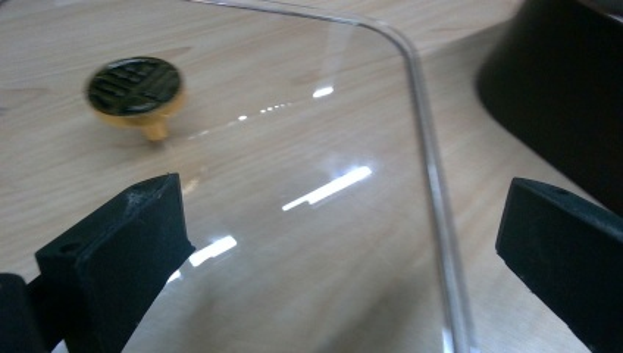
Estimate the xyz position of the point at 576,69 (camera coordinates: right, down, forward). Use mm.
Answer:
(113, -46, 135)

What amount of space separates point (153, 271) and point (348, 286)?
6.9 centimetres

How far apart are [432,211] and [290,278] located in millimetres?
67

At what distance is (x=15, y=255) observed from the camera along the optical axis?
0.357ft

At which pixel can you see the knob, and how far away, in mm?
[134,88], 112 mm

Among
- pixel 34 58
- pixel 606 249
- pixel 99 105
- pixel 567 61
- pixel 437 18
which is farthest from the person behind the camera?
pixel 437 18

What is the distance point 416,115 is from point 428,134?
0.044 ft

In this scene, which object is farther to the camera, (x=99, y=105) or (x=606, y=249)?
(x=99, y=105)

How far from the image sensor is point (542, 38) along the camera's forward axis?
141mm

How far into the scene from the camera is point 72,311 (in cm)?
5.3

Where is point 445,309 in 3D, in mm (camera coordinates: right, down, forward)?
(48, 47, 114)

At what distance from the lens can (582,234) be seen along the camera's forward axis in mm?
62

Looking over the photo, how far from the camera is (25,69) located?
0.518ft

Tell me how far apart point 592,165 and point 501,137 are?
39mm

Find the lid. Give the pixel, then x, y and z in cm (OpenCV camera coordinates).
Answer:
(316, 221), at (0.2, 1.8, 12.8)

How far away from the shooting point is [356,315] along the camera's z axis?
109mm

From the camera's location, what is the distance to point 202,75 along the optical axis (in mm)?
169

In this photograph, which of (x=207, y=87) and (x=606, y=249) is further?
(x=207, y=87)

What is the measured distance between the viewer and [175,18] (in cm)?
19.5
